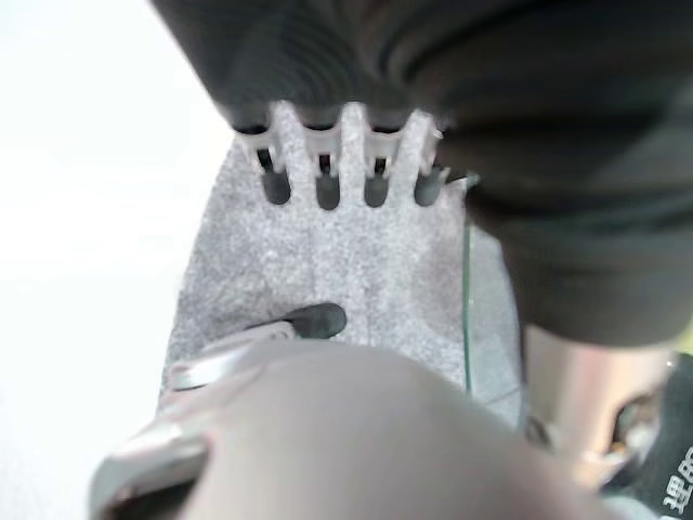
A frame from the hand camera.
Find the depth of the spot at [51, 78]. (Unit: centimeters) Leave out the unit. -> 65
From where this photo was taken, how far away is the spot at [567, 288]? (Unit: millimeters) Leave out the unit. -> 62
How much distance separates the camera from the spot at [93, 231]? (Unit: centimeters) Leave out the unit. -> 63
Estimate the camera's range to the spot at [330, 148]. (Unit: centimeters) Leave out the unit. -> 17
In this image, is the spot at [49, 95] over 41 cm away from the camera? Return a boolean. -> true
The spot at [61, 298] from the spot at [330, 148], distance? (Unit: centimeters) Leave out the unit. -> 68
